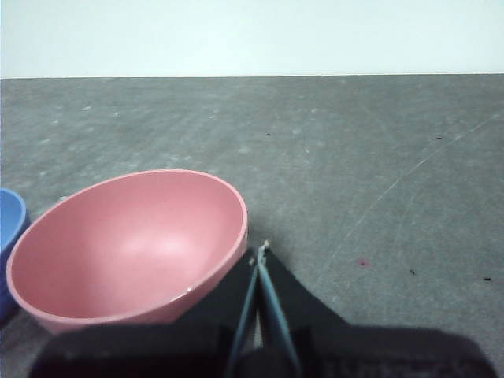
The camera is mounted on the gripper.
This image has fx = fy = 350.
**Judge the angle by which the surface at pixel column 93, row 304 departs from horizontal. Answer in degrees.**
47°.

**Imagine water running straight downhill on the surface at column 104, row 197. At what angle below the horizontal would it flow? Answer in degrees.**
75°.

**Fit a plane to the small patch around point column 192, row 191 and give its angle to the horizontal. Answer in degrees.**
75°.

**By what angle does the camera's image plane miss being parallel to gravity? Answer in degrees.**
33°.

